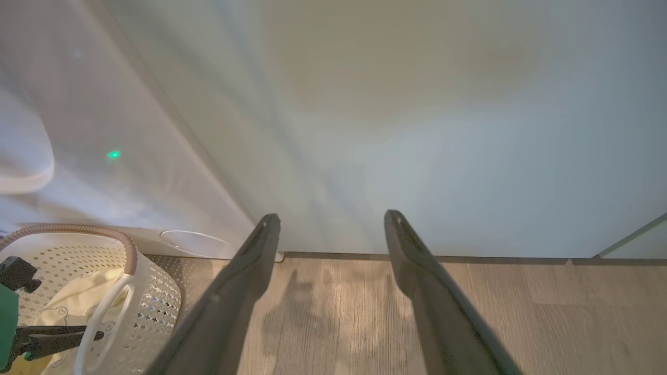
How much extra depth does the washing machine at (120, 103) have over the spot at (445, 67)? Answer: Around 0.034 metres.
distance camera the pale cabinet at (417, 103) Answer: Around 0.150 metres.
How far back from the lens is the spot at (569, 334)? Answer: Around 0.344 metres.
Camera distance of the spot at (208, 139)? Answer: Around 0.188 metres.
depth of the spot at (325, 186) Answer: Around 0.227 metres.
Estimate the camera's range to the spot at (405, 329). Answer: Around 0.375 metres.
